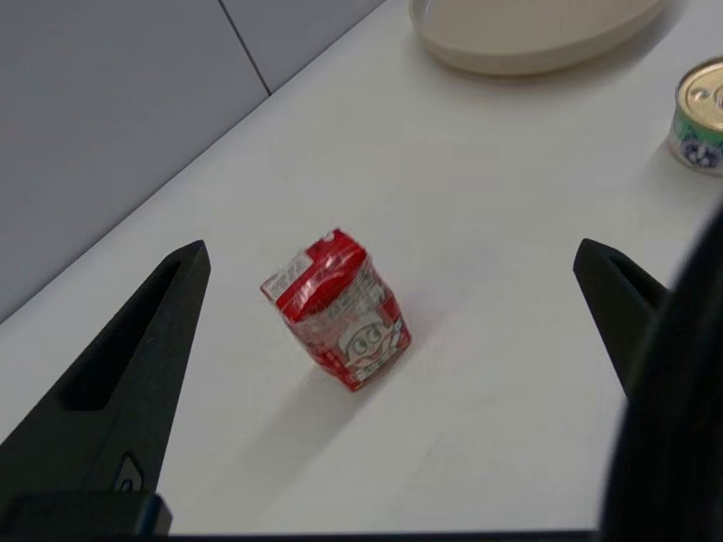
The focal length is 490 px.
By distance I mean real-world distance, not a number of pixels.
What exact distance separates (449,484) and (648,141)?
251mm

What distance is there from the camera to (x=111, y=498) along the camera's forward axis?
0.06 meters

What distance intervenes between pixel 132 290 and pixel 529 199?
30.8 cm

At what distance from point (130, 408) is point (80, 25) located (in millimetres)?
383

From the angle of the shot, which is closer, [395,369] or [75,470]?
[75,470]

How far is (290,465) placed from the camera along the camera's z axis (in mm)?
268

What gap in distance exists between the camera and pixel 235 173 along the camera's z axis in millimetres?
429

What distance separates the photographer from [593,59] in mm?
373

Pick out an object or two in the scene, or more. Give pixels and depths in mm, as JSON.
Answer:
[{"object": "milk", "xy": [336, 310], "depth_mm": 230}]

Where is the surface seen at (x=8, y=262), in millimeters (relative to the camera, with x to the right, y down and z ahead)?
(-291, -7, 397)

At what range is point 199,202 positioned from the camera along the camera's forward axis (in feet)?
1.39

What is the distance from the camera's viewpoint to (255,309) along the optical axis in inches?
13.28

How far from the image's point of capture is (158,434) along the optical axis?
85mm

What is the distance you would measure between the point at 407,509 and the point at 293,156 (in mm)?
292

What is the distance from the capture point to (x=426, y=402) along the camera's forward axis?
0.27m

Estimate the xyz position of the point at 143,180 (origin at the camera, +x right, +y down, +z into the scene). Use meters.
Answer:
(-0.197, -0.082, 0.438)

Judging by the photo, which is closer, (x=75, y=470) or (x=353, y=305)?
(x=75, y=470)
